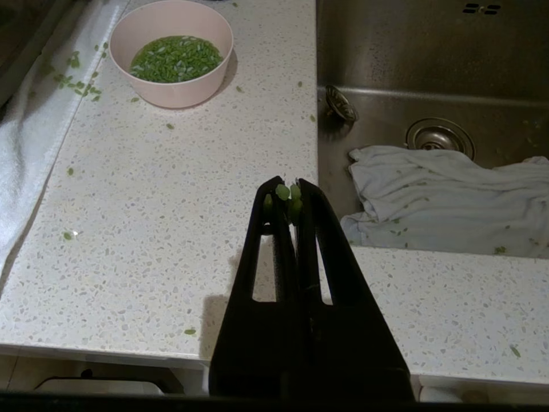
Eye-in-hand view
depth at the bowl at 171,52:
38.6 centimetres
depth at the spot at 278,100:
38.7 centimetres
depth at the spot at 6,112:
35.8 centimetres
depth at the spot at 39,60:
39.3 centimetres
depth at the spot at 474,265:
31.8 centimetres
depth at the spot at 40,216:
32.5 centimetres
